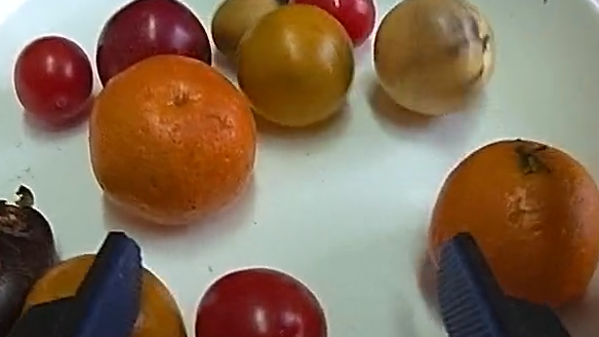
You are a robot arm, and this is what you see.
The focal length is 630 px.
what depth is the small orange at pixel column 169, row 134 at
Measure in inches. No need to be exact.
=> roughly 6 inches
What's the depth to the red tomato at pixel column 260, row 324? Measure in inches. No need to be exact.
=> roughly 5 inches
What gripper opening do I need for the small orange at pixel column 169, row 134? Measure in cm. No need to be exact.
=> roughly 4 centimeters
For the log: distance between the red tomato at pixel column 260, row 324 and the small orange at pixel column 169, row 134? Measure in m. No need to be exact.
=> roughly 0.05 meters
